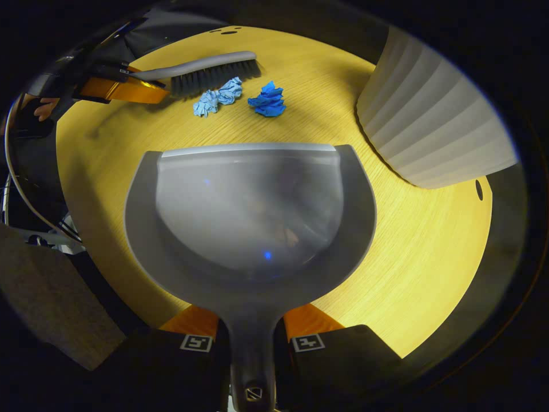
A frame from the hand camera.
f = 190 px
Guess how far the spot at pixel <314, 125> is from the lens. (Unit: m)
Roughly 0.205 metres from the viewpoint.
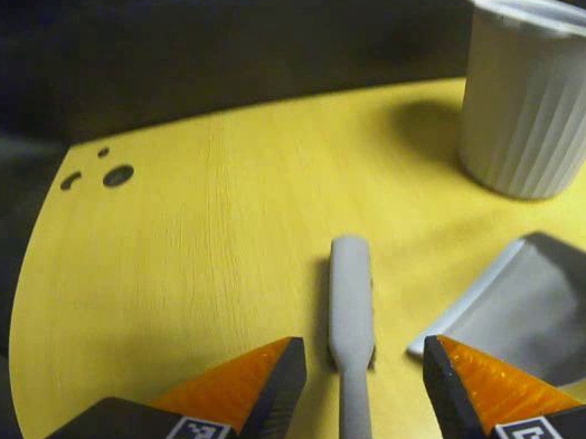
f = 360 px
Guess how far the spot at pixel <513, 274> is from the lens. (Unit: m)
Roughly 0.291 metres from the viewpoint.
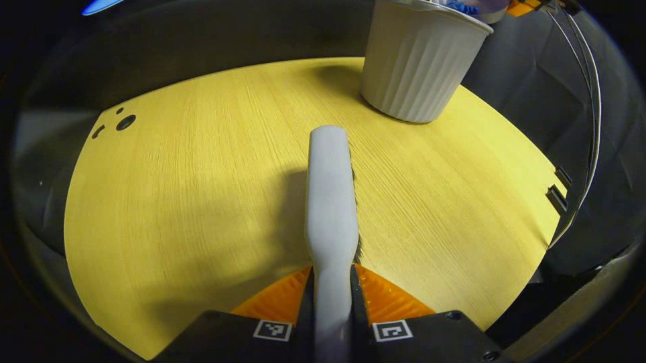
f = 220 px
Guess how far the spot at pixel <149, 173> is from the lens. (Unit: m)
Roughly 0.212 metres from the viewpoint.
